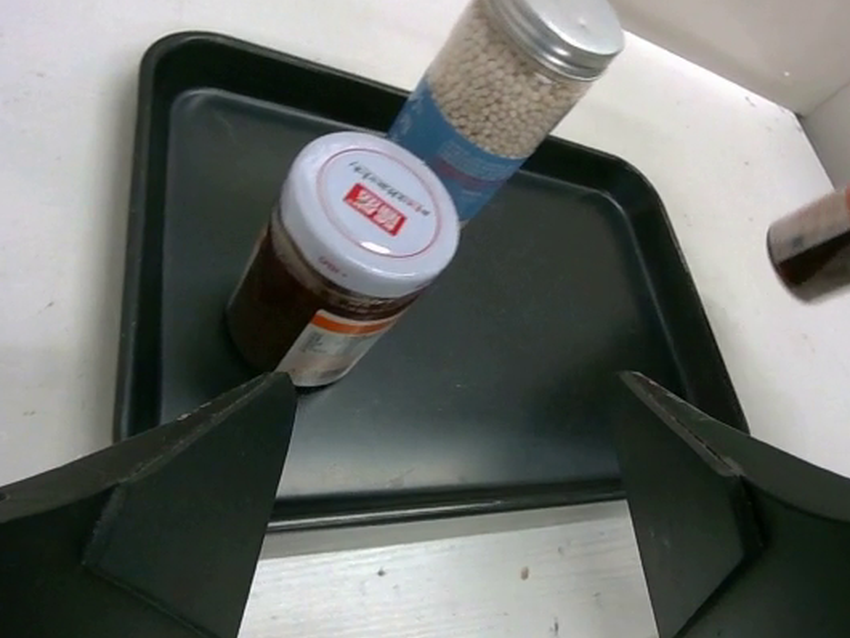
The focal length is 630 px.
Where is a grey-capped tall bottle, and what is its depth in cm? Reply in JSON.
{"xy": [505, 84], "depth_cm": 24.0}
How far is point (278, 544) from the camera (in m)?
0.236
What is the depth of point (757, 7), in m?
0.664
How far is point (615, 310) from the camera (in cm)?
40.8
